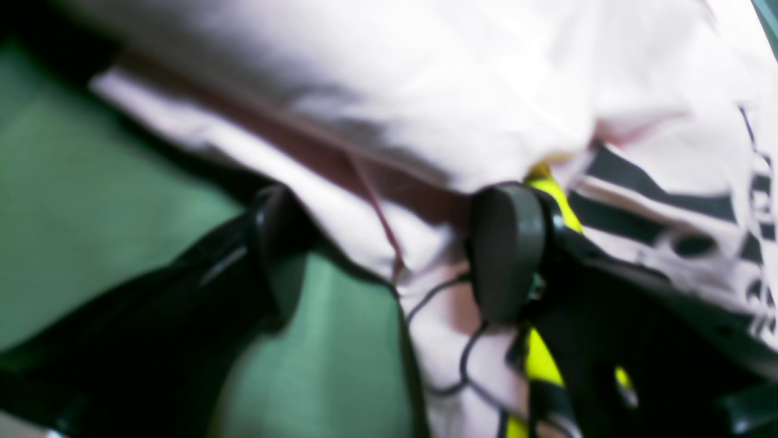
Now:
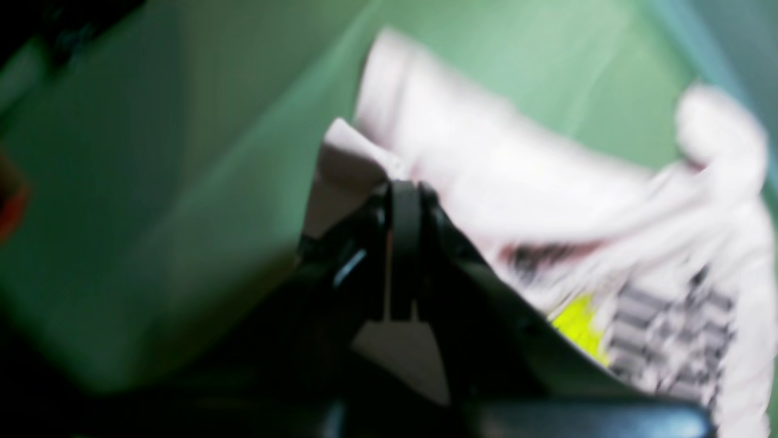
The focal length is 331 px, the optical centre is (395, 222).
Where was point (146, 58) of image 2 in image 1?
out of view
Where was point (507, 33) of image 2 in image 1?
out of view
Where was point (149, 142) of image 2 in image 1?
out of view
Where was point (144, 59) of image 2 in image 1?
out of view
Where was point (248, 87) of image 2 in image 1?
out of view
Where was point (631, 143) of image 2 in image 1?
out of view
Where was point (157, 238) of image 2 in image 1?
out of view
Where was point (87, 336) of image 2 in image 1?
out of view
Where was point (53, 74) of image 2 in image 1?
out of view
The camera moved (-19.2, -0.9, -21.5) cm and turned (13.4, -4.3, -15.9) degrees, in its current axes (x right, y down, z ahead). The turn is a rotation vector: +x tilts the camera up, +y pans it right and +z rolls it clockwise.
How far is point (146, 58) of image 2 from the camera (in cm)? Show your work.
In image 1: out of view, so can't triangulate
Estimated depth ≈ 23.0 cm
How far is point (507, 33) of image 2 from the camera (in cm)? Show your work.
In image 1: out of view, so can't triangulate
Estimated depth ≈ 36.4 cm
